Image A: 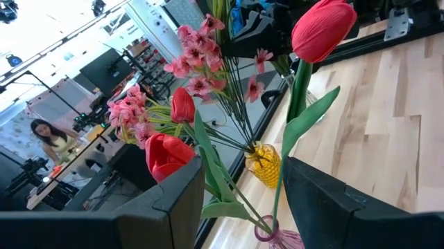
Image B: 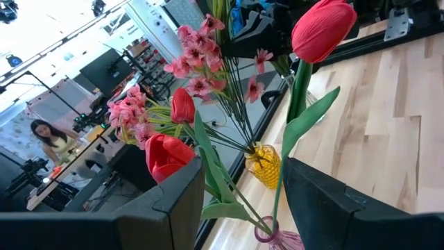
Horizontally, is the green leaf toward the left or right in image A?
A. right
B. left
A
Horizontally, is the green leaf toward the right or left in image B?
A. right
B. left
A
